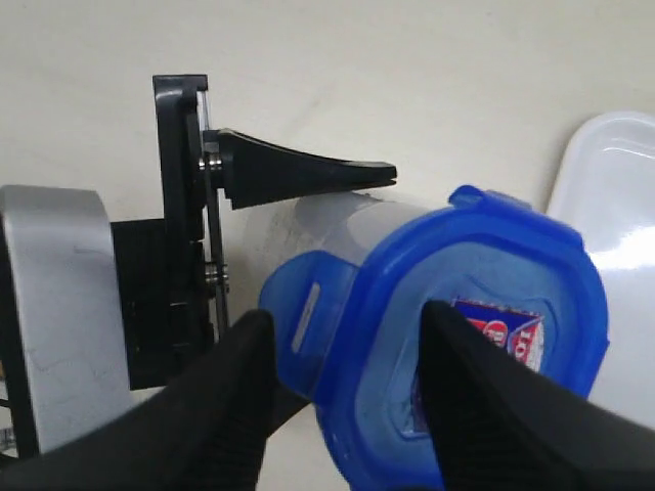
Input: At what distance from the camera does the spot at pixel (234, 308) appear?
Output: Depth: 0.291 m.
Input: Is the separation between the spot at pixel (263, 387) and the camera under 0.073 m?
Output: no
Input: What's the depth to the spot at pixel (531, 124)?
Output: Somewhere near 0.282 m.
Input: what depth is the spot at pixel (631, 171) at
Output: I'd estimate 0.278 m.
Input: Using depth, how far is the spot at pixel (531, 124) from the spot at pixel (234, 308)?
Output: approx 0.197 m
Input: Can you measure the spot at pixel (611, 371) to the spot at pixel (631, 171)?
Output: Roughly 0.112 m.
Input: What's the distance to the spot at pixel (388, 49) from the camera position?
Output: That's 0.288 m.
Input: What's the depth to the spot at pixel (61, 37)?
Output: The depth is 0.302 m.
